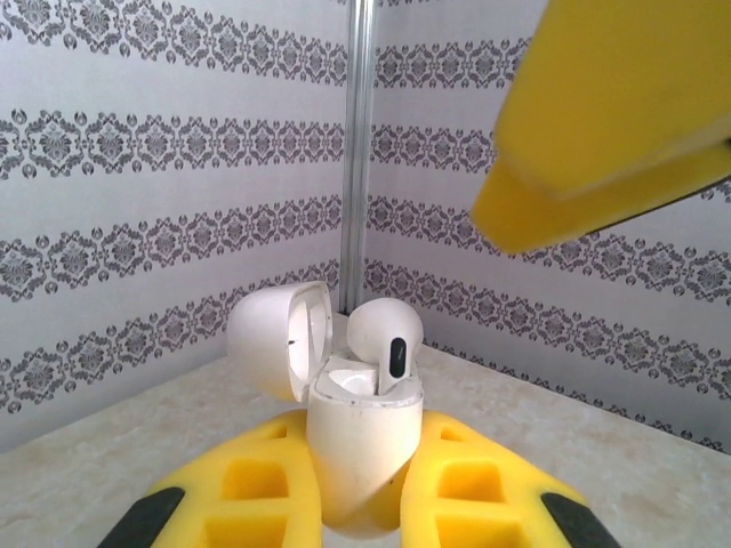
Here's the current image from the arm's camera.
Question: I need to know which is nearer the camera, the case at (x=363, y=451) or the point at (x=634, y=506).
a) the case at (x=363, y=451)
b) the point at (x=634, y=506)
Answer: a

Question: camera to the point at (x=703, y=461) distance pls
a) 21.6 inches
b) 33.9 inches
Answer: a

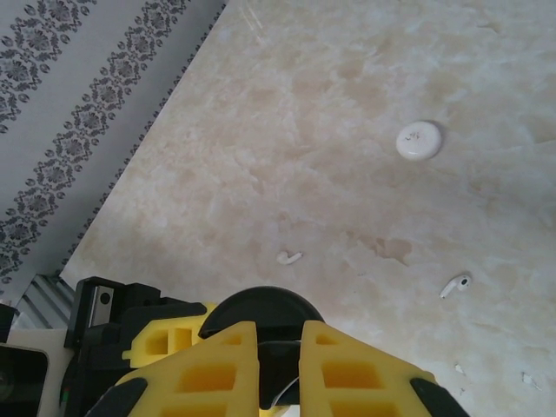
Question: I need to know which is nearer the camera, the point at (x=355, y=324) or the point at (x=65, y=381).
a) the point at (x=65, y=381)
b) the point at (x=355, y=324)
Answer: a

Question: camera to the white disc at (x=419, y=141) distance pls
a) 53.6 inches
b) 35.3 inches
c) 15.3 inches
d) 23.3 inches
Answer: c

